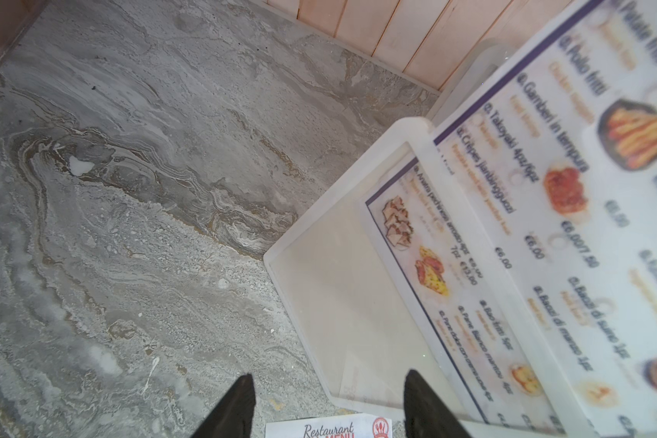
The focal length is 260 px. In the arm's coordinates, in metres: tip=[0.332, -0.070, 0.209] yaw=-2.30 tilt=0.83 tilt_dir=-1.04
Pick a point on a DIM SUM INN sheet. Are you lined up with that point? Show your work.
DIM SUM INN sheet: at (572, 154)
Where the gripper would land, going straight down: (271, 344)
Error right in the image ≈ 0.078 m
Error up in the image ≈ 0.075 m
Image right, in the arm's axes = (cos(yaw), sin(yaw)) = (cos(-2.30), sin(-2.30)) = (-0.666, -0.746)
Image up, in the arm's axes = (-sin(yaw), cos(yaw)) = (0.746, -0.666)
Move = error right · image right + error up · image up = 0.078 · (-0.666, -0.746) + 0.075 · (0.746, -0.666) = (0.004, -0.108) m
Goal = tip + move = (0.332, -0.070) + (0.004, -0.108) = (0.336, -0.178) m
Distance to move = √(0.004² + (-0.108)²) = 0.108 m
Lined up (within 0.02 m)? 0.108 ≥ 0.02, so no
